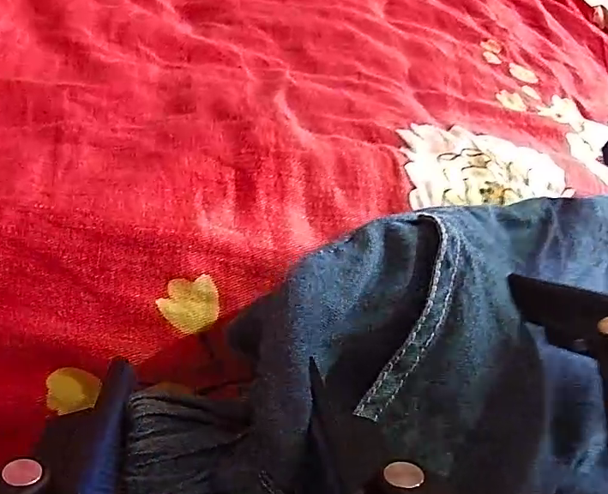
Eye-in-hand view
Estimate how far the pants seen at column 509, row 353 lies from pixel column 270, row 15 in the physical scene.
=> 9.8 in.
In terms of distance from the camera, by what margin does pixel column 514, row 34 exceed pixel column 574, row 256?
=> 7.4 in.
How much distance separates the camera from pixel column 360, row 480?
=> 3.1 in.
